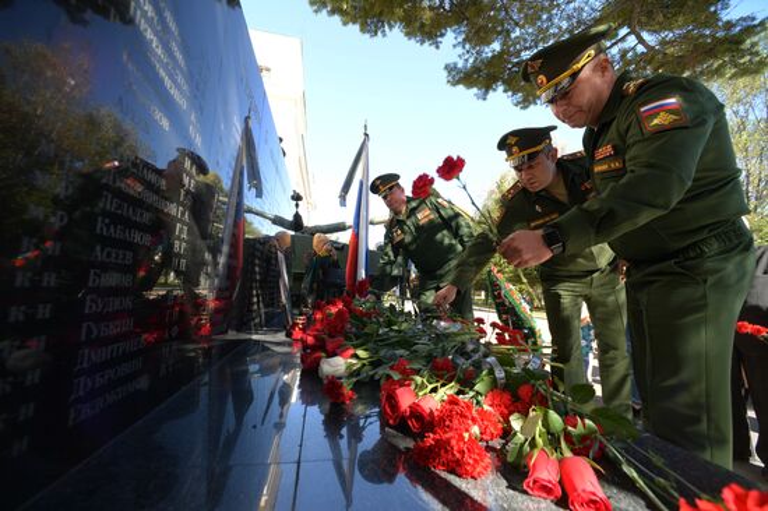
Operator: What is the depth value of the green trousers at (x=689, y=338)? Give it in meters. Leave out the unit.
Robot: 1.39
Operator: What's the camera depth reading for the officer in green uniform at (x=655, y=228)? Give it in meters. Leave out the unit.
Robot: 1.47
